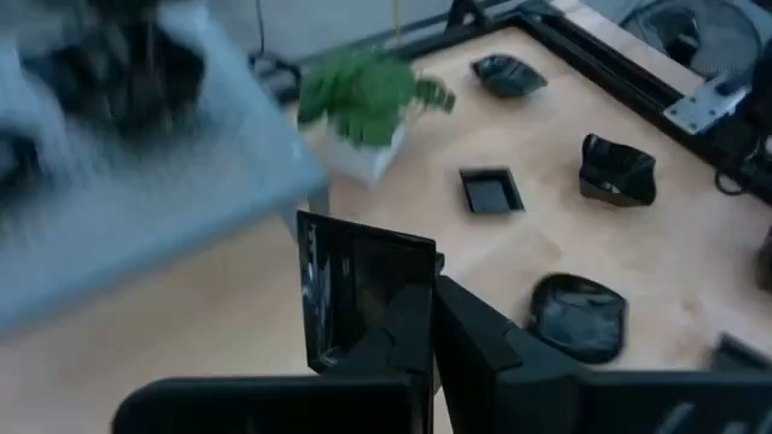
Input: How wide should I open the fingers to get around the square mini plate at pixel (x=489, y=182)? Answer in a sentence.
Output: It measures about 6.1 cm.
